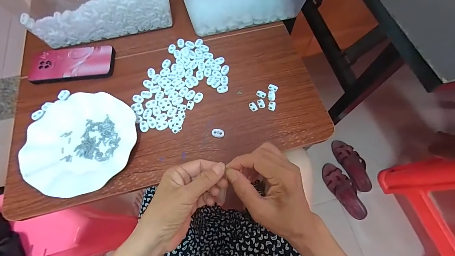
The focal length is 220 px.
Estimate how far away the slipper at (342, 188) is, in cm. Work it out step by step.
Edge pixels: (323, 165), (366, 215)
True size across the line of sight ≈ 25.4 cm
Size in the image = √((366 - 323)² + (215 - 165)²) = 66 px
Depth = focal length · true size / size in the image = 220 · 25.4 / 66 = 84.7 cm
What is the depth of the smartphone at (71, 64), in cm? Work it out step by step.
Edge pixels: (30, 68), (114, 60)
True size across the line of sight ≈ 17.8 cm
Size in the image = √((114 - 30)² + (68 - 60)²) = 84 px
Depth = focal length · true size / size in the image = 220 · 17.8 / 84 = 46.6 cm
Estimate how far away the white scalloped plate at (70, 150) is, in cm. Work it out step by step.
Edge pixels: (22, 145), (134, 145)
True size across the line of sight ≈ 19.8 cm
Size in the image = 134 - 22 = 112 px
Depth = focal length · true size / size in the image = 220 · 19.8 / 112 = 38.9 cm
